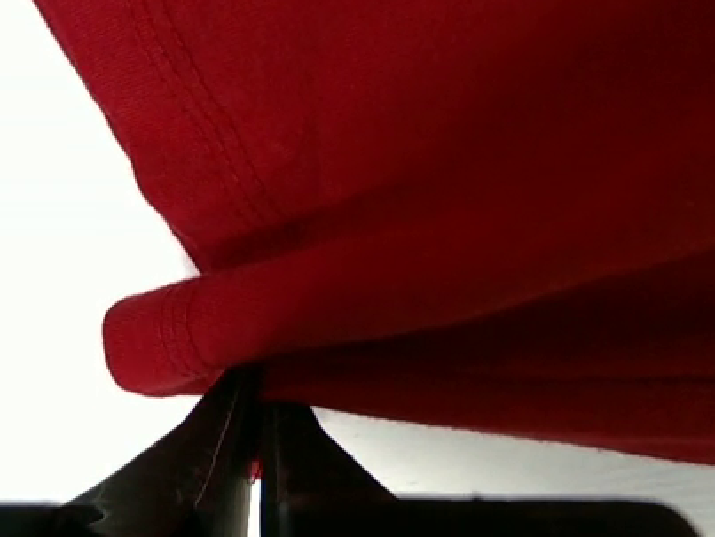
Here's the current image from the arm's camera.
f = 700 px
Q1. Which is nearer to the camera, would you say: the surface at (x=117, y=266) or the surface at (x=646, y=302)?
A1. the surface at (x=646, y=302)

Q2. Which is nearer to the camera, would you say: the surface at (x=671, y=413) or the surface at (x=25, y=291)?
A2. the surface at (x=671, y=413)

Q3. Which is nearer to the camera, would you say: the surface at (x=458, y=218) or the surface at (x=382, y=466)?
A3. the surface at (x=458, y=218)

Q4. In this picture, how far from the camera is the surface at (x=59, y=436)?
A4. 8.6in

